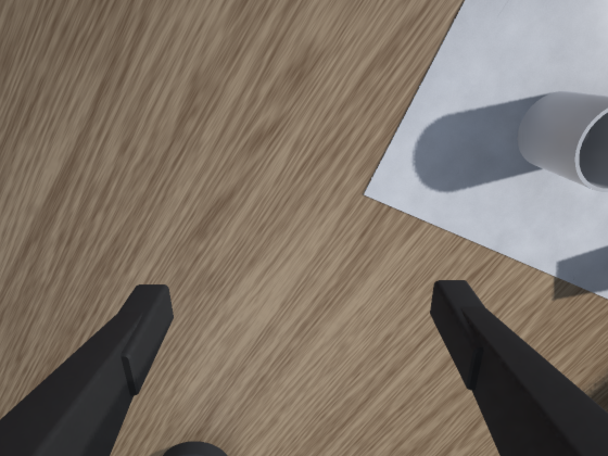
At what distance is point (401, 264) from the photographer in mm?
429

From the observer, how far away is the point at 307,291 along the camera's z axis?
43.5 cm

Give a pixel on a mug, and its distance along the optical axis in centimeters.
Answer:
(604, 146), 36.4 centimeters

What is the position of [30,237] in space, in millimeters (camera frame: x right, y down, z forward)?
(-262, 9, 394)

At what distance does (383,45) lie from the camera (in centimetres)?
34.8

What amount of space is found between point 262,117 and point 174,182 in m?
0.102

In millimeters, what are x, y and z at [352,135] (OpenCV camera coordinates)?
(44, -85, 375)

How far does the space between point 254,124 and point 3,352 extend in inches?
14.49

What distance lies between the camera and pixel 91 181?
37.7 centimetres

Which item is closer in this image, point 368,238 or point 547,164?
point 547,164

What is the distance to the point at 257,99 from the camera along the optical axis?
358mm

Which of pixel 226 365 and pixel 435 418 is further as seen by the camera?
pixel 435 418

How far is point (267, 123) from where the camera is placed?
36.6 cm

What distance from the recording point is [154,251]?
1.335ft

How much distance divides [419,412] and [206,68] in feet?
1.506

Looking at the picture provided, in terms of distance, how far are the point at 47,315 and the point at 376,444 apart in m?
0.420

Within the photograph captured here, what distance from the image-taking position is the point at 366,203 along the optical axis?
1.316 ft

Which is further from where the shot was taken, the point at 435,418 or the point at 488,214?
the point at 435,418
